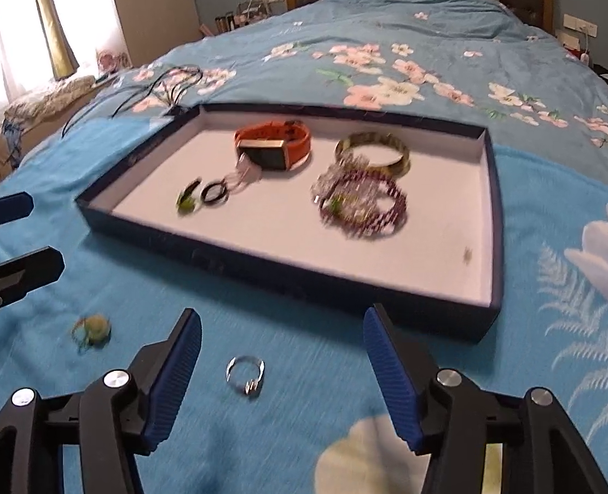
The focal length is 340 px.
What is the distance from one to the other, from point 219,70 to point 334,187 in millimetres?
882

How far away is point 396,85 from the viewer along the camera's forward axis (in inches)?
20.93

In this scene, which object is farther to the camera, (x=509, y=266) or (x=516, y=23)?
(x=516, y=23)

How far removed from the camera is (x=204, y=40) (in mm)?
1172

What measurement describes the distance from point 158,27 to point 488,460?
291.8 centimetres

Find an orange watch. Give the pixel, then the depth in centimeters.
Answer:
[274, 145], 25.6 centimeters

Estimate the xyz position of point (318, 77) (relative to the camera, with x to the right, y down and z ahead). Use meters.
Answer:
(0.030, -0.298, 0.543)

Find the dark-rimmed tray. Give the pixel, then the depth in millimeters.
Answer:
[279,268], 165 millimeters

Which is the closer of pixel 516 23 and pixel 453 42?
pixel 453 42

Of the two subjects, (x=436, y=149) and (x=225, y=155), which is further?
(x=225, y=155)

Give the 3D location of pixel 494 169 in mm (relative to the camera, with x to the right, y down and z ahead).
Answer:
(133, -52, 202)

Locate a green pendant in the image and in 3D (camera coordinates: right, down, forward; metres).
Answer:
(187, 203), at (-0.089, -0.033, 0.246)

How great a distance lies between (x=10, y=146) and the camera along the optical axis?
53.44 inches

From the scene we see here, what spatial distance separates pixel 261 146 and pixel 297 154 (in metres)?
0.031

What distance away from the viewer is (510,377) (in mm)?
133

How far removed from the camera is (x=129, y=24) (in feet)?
5.930

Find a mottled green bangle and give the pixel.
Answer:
(372, 152)

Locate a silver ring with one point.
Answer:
[245, 376]

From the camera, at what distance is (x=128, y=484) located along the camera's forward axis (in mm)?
43

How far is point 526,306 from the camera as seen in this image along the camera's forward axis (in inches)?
6.28

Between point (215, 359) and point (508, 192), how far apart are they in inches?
9.26

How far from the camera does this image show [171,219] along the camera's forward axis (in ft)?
0.798

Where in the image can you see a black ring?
(215, 192)
